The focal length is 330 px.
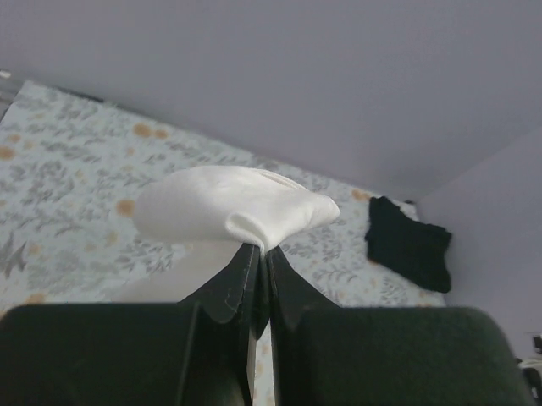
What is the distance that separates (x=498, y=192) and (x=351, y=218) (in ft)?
1.30

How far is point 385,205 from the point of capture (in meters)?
0.96

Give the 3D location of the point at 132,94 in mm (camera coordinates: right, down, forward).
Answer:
(-289, -245, 723)

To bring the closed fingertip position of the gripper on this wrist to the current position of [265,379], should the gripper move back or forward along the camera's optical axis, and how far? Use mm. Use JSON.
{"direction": "back", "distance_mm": 84}

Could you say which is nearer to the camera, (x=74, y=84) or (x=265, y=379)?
(x=265, y=379)

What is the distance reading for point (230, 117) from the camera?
78.7 cm

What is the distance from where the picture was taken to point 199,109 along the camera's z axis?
765mm

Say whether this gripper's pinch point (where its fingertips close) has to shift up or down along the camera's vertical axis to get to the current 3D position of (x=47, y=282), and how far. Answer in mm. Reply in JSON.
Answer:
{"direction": "down", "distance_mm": 100}

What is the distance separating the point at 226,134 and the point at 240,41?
24.4cm

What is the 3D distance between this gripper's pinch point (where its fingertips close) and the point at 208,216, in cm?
3.1

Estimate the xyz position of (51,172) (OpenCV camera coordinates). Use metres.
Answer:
(-0.385, -0.061, 0.594)

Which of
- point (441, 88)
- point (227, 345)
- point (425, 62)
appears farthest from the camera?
point (441, 88)

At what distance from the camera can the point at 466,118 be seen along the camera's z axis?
81.0 centimetres

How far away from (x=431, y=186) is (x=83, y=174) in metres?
0.97

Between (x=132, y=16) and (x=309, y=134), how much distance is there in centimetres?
46.0

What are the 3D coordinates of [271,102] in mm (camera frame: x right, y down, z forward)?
(16, -235, 755)

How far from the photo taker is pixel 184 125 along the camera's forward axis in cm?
80.2

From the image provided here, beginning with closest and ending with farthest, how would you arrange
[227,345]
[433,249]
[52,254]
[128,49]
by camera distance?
[227,345] < [52,254] < [128,49] < [433,249]

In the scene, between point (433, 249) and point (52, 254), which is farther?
point (433, 249)

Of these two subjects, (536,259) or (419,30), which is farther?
(536,259)

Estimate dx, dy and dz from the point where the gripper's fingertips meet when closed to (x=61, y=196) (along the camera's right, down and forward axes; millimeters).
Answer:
(-356, -35, 431)

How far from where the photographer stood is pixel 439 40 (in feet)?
2.12

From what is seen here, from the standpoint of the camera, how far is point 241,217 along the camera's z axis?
0.15 metres

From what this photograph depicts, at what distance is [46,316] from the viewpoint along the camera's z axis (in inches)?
1.32

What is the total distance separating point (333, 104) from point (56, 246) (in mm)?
626

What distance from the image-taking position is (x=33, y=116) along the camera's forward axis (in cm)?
63.1

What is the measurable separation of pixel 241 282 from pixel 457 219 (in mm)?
1043
